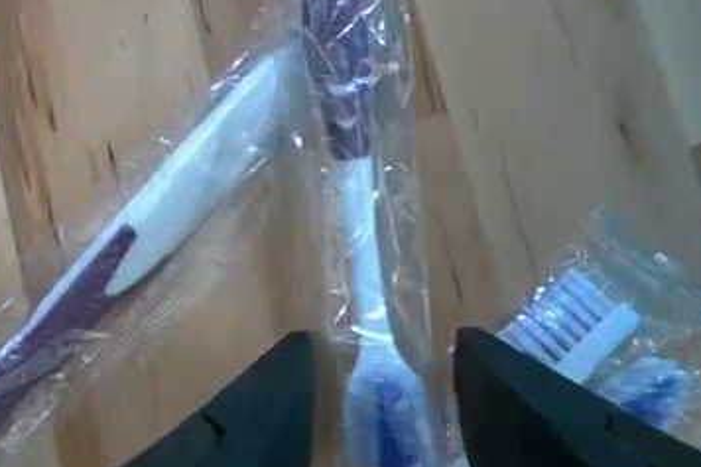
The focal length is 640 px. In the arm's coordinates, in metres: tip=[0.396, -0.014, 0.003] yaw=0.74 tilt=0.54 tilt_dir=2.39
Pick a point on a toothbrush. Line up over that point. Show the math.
Toothbrush: at (217, 154)
Spot straight below the gripper: (395, 352)
Error right in the picture ≈ -0.032 m
Error up in the picture ≈ 0.036 m
Picture right, in the arm's axes = (cos(yaw), sin(yaw)) = (cos(0.74), sin(0.74)) = (0.738, 0.674)
Picture up, in the arm's axes = (-sin(yaw), cos(yaw)) = (-0.674, 0.738)
Move = error right × picture right + error up × picture up = -0.032 × (0.738, 0.674) + 0.036 × (-0.674, 0.738) = (-0.048, 0.005) m
New position = tip + move = (0.396, -0.014) + (-0.048, 0.005) = (0.348, -0.009) m
Length of the move = √((-0.048)² + 0.005²) = 0.048 m
Lined up before the move (within 0.02 m)? 0.048 ≥ 0.02, so no
